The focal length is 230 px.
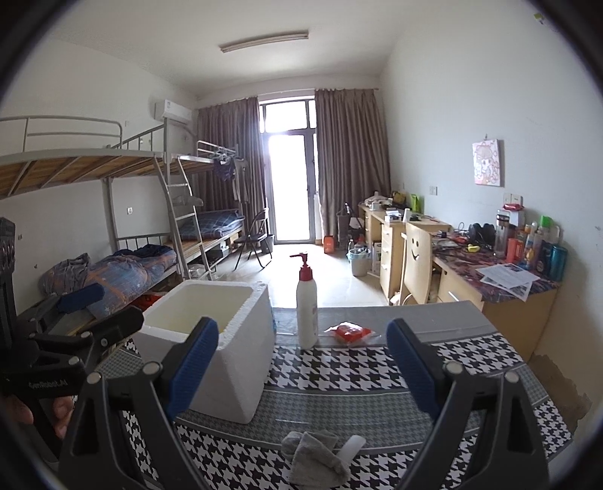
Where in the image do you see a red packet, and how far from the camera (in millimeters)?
(348,332), 460 millimeters

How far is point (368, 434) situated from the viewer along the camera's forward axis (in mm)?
245

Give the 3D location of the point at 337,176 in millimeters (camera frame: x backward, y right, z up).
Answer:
(-3595, 574, 1312)

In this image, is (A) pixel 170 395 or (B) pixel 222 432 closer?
(A) pixel 170 395

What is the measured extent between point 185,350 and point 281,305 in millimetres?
2086

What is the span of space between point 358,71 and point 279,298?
12.338 ft

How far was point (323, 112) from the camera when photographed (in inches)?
129.31

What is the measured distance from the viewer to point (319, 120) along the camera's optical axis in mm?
3339

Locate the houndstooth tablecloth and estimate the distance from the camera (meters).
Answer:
(358,377), 0.362 meters

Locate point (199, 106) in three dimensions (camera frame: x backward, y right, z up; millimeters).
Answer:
(-3383, -1961, 2866)

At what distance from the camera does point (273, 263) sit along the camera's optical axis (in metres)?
3.253

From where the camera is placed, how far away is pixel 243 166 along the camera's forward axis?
3526 millimetres

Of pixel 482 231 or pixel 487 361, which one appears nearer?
pixel 487 361

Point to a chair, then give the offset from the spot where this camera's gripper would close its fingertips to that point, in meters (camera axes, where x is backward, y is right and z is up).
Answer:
(416, 260), offset (-1.030, 0.625, 0.018)

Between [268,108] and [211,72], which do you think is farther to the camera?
[268,108]

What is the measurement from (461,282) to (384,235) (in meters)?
1.329

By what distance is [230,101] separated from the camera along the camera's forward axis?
3337 millimetres

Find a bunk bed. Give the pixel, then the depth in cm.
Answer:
(132, 264), 127.7 cm

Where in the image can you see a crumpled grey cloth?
[315,455]

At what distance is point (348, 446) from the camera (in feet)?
0.742

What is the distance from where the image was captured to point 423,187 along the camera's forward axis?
7.256ft

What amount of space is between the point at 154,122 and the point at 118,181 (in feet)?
3.844
